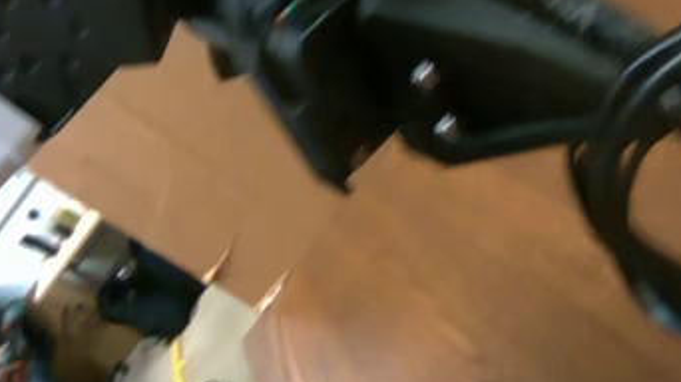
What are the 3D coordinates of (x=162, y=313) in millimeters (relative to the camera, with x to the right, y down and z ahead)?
(-994, 691, 3705)

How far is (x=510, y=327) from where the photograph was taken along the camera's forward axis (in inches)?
23.31

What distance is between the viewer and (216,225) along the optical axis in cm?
98.9

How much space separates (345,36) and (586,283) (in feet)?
1.48

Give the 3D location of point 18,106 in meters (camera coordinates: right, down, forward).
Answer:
(-0.121, -0.032, 0.255)

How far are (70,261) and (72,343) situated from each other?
48.3 cm

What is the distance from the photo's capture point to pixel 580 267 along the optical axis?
0.57m

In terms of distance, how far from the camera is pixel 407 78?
0.590ft

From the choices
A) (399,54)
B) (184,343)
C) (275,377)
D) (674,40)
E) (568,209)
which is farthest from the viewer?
(184,343)

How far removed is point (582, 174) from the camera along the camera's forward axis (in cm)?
18.3

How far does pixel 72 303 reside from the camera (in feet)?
12.30

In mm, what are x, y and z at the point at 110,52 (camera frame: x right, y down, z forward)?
(-83, -50, 242)

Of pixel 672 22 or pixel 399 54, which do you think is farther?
pixel 672 22

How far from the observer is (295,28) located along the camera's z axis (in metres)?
0.17

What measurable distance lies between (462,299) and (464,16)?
1.786 ft

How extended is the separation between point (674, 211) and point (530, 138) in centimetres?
41.1

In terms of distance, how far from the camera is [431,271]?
74.5 cm

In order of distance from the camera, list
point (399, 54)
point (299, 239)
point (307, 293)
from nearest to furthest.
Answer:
1. point (399, 54)
2. point (307, 293)
3. point (299, 239)

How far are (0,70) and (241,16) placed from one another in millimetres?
93

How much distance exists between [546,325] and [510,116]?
426mm

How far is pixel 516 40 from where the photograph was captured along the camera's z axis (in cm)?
15.3

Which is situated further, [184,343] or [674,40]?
[184,343]

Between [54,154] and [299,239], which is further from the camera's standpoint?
[299,239]
